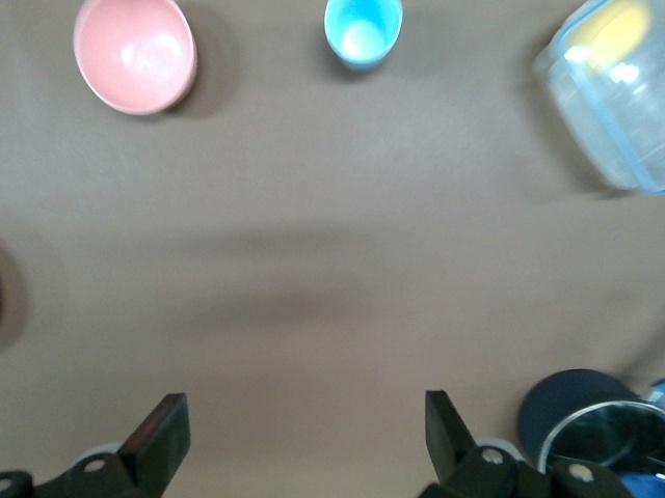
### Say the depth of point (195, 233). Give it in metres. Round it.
0.53 metres

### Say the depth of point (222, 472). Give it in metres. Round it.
0.59 metres

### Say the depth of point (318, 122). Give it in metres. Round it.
0.49 metres

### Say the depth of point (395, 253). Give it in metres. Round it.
0.51 metres

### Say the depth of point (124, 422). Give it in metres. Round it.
0.59 metres

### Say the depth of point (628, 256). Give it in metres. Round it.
0.49 metres

